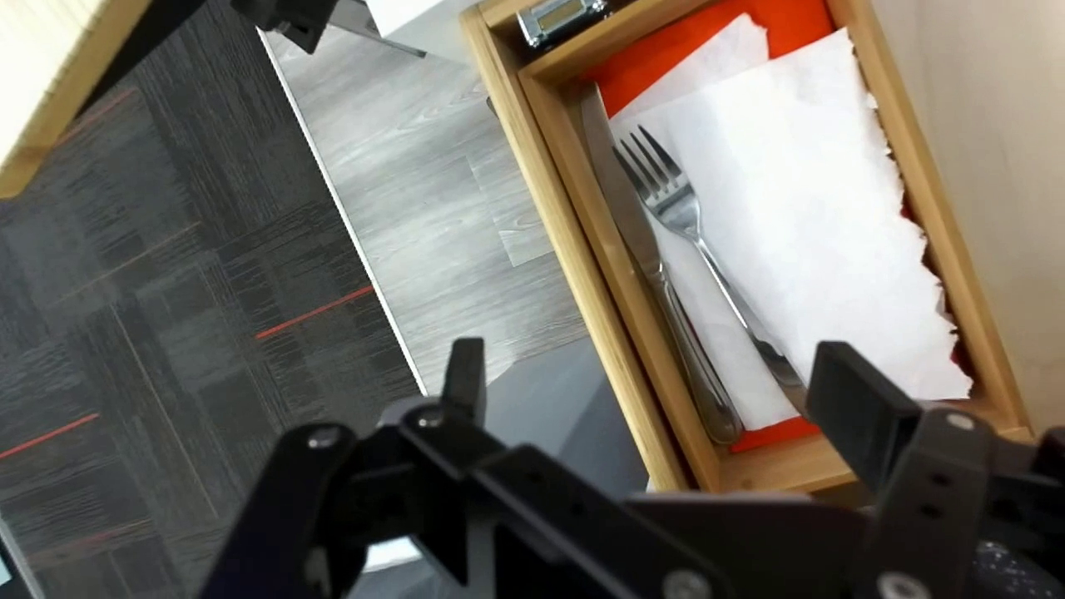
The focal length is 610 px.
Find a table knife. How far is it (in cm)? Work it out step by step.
Pixel: (711, 398)
Edge pixels: (581, 97), (729, 443)
Size in pixels = sqrt((729 - 581)^2 + (443 - 97)^2) = 376 px
Physical size: about 22.3 cm
Distance = focal length * physical size / size in pixels = 610 * 22.3 / 376 = 36.2 cm
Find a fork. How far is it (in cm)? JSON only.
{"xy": [656, 175], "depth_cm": 34.9}
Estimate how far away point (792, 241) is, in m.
0.330
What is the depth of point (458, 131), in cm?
114.3
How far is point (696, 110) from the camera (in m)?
0.332
